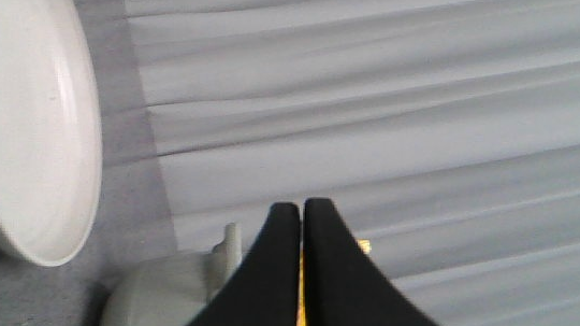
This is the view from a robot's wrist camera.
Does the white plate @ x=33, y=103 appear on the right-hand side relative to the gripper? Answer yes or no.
No.
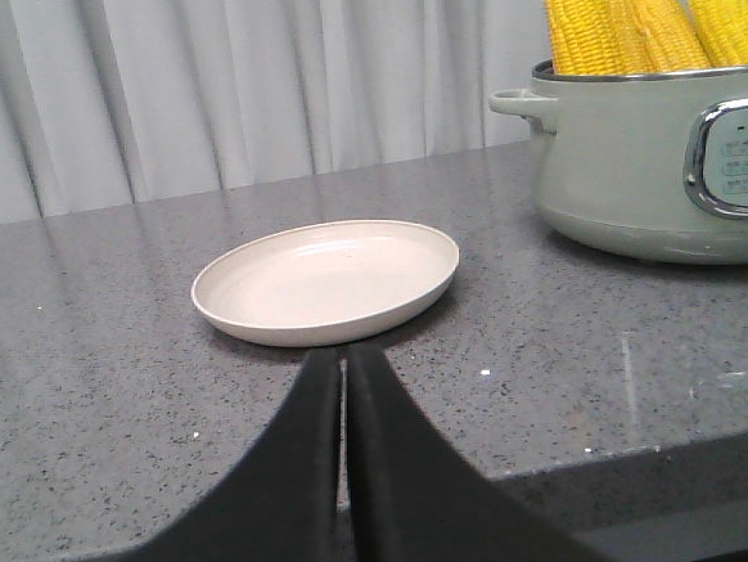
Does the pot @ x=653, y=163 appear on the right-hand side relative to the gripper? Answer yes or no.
Yes.
